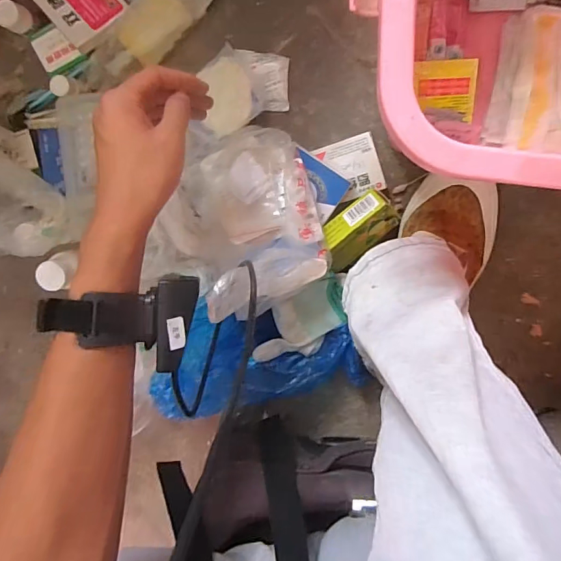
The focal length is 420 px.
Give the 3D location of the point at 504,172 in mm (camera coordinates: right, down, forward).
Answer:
(134, -66, 244)

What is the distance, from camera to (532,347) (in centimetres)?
54.2

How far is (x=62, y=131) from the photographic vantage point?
47.9 centimetres

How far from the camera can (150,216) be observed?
299 millimetres

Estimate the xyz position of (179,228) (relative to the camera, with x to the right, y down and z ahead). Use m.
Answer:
(-0.109, -0.060, 0.458)

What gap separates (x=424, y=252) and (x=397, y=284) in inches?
1.66

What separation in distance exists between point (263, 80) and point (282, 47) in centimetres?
4.5

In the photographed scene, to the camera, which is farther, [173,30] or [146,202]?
[173,30]

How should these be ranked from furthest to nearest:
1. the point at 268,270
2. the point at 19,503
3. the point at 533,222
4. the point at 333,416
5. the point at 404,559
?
the point at 333,416, the point at 533,222, the point at 268,270, the point at 19,503, the point at 404,559

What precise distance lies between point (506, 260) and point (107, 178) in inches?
18.20

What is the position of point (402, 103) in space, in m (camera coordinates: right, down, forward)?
(0.072, -0.105, 0.237)

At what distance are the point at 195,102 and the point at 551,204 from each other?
42.2 centimetres

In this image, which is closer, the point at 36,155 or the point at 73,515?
the point at 73,515

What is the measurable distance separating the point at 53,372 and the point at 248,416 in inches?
14.38

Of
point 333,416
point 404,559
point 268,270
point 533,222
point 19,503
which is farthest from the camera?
point 333,416

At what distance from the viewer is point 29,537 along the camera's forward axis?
258 mm

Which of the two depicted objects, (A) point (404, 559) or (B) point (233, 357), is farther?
(B) point (233, 357)

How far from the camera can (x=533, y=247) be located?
0.51m

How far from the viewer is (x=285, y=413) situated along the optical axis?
62.6 cm

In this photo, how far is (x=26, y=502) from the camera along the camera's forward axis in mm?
261

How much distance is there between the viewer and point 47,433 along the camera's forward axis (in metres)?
0.27

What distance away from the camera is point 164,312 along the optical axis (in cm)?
31.7

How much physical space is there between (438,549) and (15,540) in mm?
227
